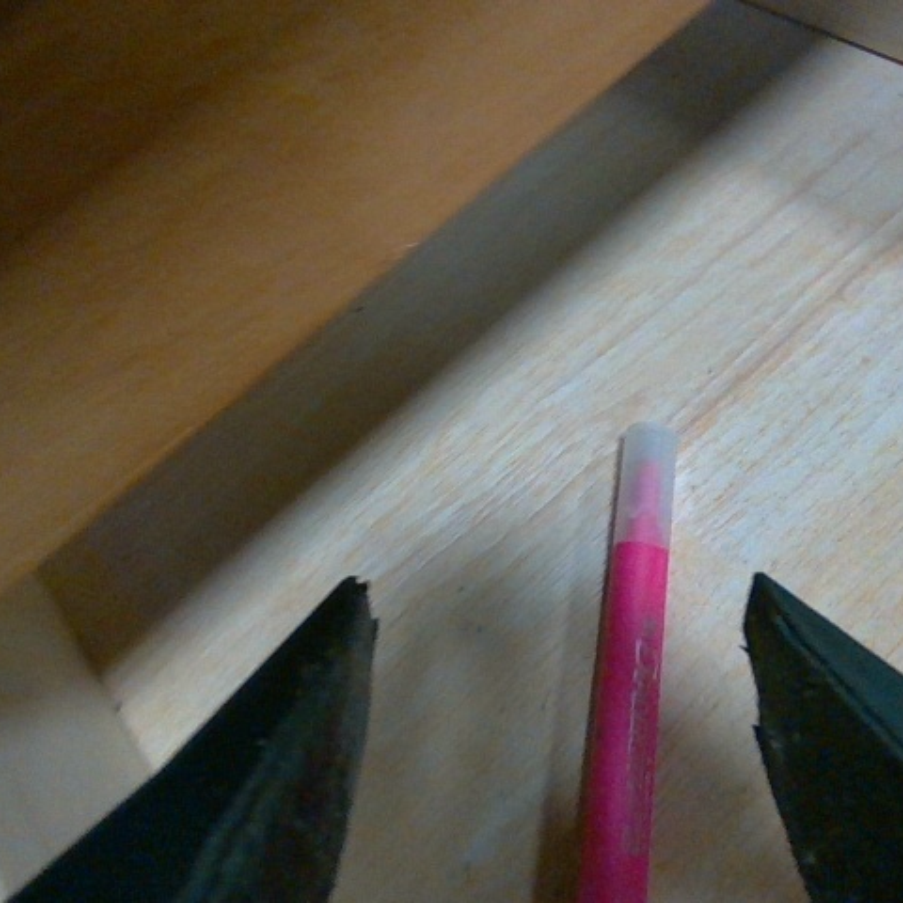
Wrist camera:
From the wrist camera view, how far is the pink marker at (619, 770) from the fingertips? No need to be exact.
Approximately 9 cm.
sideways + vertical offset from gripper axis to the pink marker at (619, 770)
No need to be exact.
2 cm to the right / 8 cm down.
